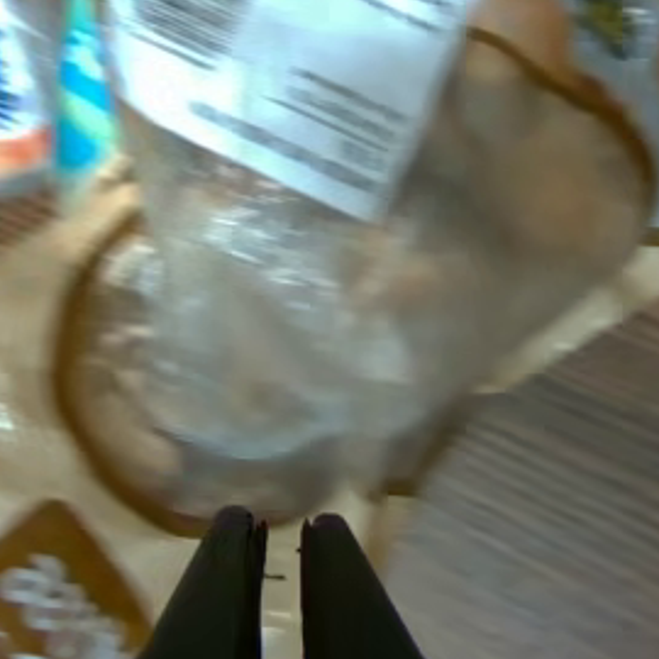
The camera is 7 in above the table.
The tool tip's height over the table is 4 in.
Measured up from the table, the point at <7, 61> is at 1 in.
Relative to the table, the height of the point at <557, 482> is 0 in.
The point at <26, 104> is 1 in above the table.
